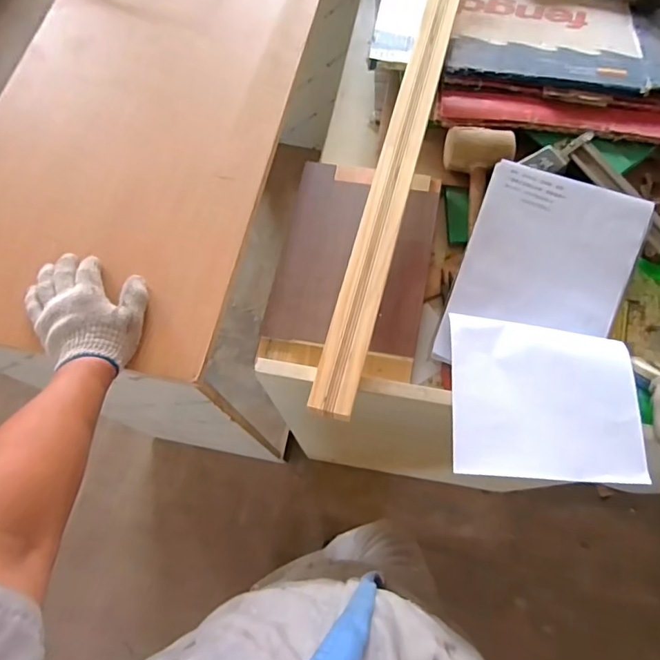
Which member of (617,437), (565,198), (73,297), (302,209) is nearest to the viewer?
(617,437)

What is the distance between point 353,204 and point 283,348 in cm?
24.2

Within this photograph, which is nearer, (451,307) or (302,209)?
(451,307)

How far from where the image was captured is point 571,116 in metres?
0.705

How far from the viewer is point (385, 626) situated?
368 mm

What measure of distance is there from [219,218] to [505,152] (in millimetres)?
417

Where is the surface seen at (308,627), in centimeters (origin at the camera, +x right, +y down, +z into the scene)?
(-1.5, 22.9, 35.3)

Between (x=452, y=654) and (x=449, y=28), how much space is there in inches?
30.37

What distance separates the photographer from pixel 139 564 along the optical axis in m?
1.272

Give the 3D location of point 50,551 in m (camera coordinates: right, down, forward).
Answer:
(-0.212, 0.171, 0.369)

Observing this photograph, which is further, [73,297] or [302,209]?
[302,209]

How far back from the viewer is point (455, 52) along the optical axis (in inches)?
29.30

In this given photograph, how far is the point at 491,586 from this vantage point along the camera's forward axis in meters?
1.220

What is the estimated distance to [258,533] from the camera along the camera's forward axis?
4.323 ft

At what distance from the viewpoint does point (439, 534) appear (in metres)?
1.276

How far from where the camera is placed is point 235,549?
1.298 meters

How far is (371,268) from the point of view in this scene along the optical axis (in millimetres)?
565

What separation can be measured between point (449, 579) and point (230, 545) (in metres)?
0.608

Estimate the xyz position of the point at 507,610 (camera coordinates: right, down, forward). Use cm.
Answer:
(47.9, 75.3, 119.8)

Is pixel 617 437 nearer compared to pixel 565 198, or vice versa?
pixel 617 437

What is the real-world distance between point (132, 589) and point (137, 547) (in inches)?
4.04

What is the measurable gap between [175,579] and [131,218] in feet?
3.338

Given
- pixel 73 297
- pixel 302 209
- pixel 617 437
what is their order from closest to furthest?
pixel 617 437, pixel 73 297, pixel 302 209
